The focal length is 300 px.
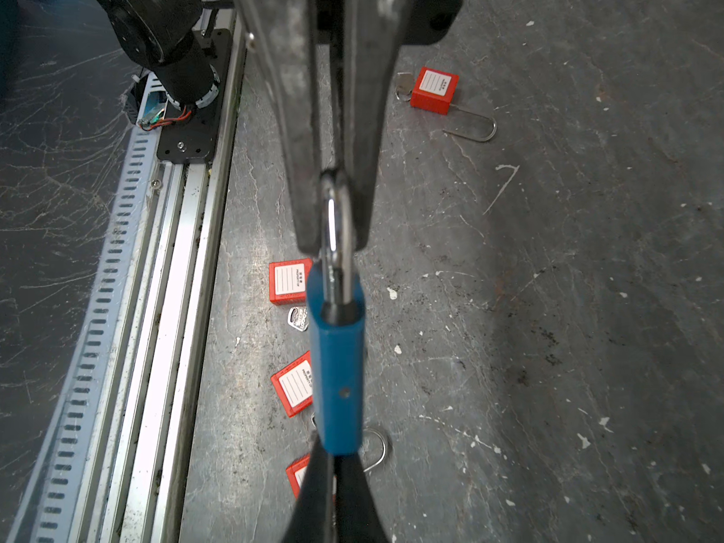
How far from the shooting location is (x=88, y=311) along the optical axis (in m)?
0.308

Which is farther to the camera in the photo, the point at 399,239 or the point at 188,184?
the point at 188,184

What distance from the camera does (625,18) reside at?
1.345 feet

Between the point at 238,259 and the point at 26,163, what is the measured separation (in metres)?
0.330

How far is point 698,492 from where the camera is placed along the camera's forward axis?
27.1 cm

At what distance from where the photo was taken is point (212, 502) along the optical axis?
263mm

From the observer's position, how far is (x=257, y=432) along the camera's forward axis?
0.279m

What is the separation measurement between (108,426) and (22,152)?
367 mm

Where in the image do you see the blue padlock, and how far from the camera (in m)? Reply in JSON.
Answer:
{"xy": [337, 376], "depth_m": 0.069}

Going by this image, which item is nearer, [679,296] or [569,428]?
[569,428]

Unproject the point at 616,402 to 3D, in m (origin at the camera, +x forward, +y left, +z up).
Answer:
(0.288, -0.220, -0.107)

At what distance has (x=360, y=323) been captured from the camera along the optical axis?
67 mm

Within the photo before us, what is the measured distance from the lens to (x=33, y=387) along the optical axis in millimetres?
286

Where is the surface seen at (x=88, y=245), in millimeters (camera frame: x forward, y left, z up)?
(329, 321, 28)

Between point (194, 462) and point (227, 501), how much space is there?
45 millimetres

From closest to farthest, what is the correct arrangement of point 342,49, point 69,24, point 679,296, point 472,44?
point 342,49
point 679,296
point 472,44
point 69,24

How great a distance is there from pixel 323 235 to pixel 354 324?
0.019 metres

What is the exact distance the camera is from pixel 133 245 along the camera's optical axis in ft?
1.080
